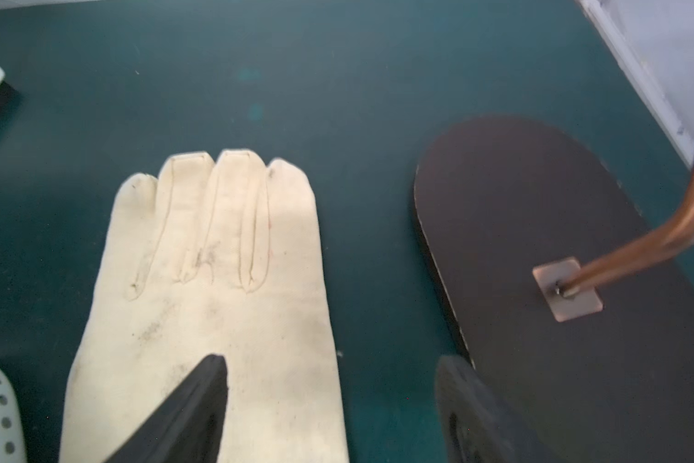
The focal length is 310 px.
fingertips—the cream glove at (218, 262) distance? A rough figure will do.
0.11 metres away.
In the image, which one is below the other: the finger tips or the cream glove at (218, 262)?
The finger tips appear below the cream glove at (218, 262) in the image.
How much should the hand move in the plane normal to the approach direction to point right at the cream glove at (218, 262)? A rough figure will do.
It's 0.06 metres to the left and 0.03 metres down.
